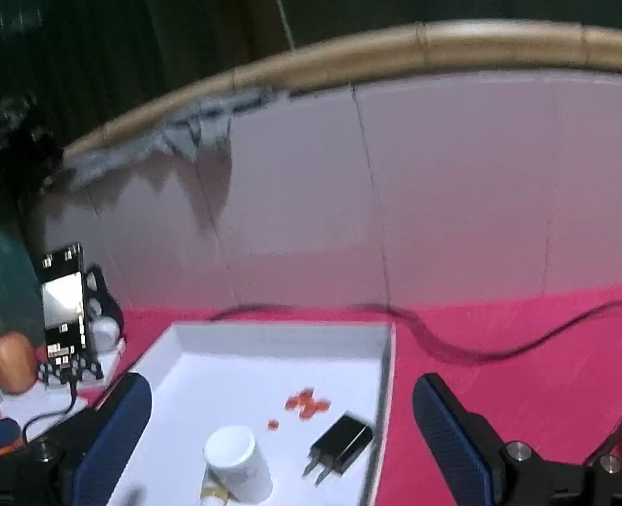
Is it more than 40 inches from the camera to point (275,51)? no
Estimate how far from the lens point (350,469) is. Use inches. 9.2
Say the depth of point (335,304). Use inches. 17.4
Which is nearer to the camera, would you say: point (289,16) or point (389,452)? point (389,452)
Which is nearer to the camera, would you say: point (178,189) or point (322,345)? point (322,345)
